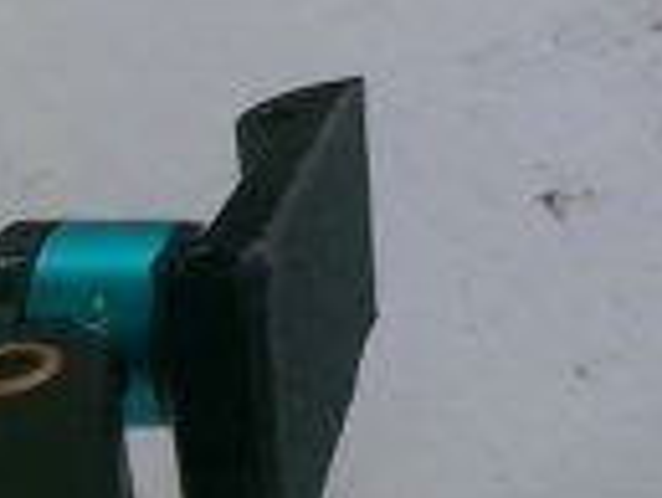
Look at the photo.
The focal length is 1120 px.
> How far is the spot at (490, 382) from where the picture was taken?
20.4 cm
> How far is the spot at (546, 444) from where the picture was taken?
19.6 cm
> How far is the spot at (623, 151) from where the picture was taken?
24.7 cm
